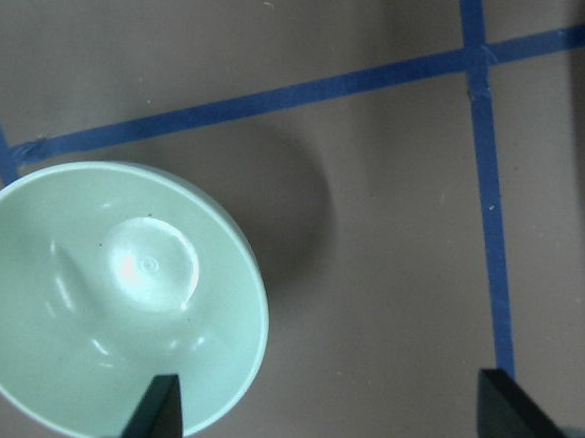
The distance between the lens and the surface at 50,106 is 23.3 centimeters.
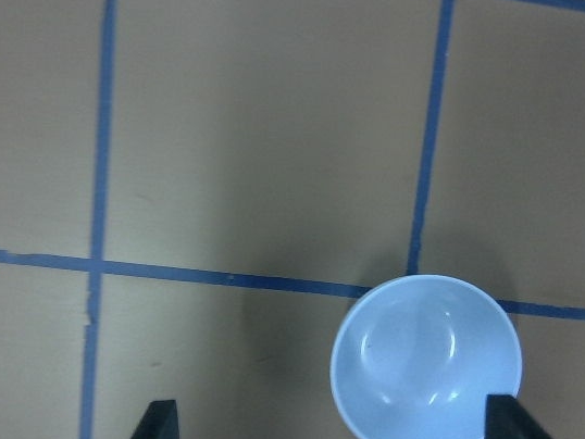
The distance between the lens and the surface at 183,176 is 36.9 centimeters.
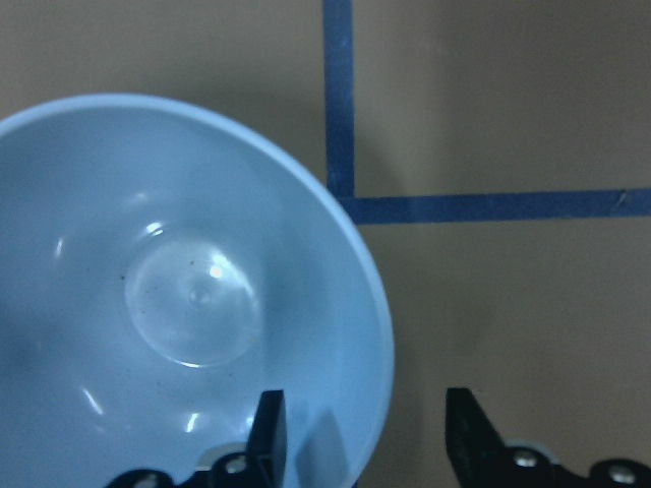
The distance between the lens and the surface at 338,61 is 16.7 centimeters.
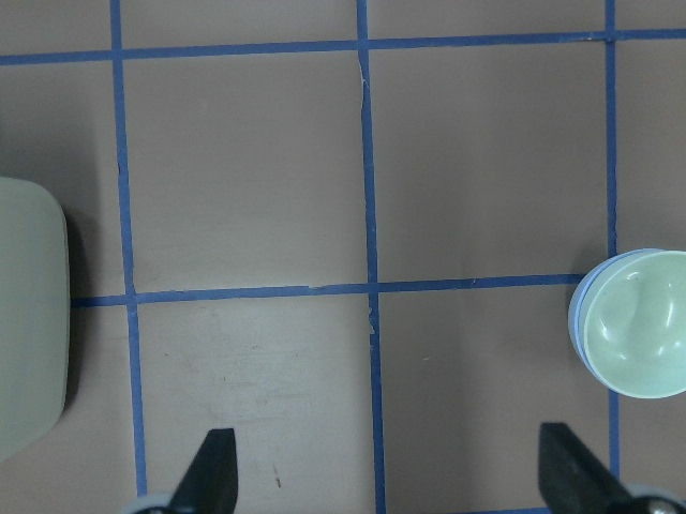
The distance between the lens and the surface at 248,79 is 47.7 centimeters.
